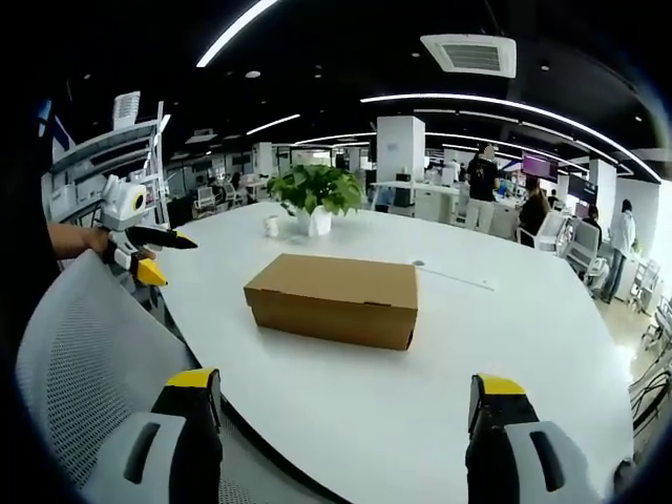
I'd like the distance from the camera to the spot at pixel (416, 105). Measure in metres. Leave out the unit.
4.009
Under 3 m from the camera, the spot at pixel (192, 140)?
no
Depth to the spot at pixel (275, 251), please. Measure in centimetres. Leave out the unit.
76.8
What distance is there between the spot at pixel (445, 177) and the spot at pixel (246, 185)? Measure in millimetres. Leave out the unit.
5174
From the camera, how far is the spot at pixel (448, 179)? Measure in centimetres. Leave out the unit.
482.2
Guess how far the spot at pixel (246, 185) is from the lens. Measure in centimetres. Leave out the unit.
521.0
